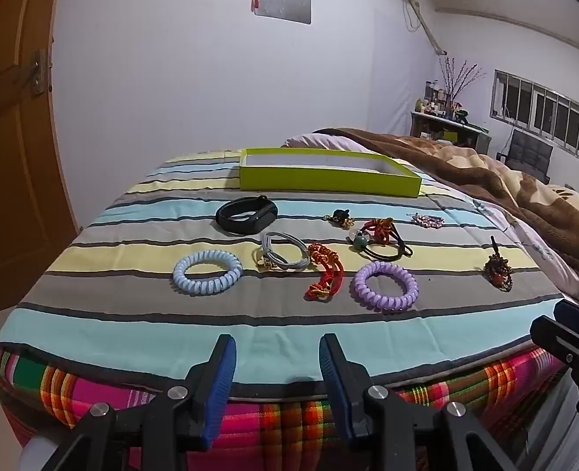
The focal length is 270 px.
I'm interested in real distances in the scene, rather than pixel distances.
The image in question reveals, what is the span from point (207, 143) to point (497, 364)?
1.48 metres

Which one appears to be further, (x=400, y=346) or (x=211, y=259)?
(x=211, y=259)

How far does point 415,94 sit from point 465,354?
108.45 inches

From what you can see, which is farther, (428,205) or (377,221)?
(428,205)

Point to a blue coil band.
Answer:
[208,272]

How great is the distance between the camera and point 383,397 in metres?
0.07

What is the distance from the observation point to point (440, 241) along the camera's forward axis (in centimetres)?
27.7

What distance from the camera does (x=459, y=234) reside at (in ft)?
0.98

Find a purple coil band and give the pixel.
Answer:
[385,286]

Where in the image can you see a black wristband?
(248, 213)

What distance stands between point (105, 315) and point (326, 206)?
0.27m

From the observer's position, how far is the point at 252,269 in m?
0.21

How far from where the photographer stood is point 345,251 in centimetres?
24.3

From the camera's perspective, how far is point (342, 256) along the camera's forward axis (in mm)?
236

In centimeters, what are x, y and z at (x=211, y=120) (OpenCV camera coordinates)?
(-40.3, -62.5, 130.7)

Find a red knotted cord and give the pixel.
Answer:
(329, 272)

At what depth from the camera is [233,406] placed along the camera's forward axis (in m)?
0.11

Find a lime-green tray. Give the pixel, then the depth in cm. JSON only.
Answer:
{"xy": [328, 177], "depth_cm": 36.7}

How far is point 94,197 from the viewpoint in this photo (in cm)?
109.2

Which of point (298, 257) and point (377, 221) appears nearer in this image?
point (298, 257)

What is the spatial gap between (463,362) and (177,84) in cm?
145.9

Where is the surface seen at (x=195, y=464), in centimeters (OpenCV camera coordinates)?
(-4.6, 11.1, 9.0)

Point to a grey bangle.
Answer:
[282, 251]
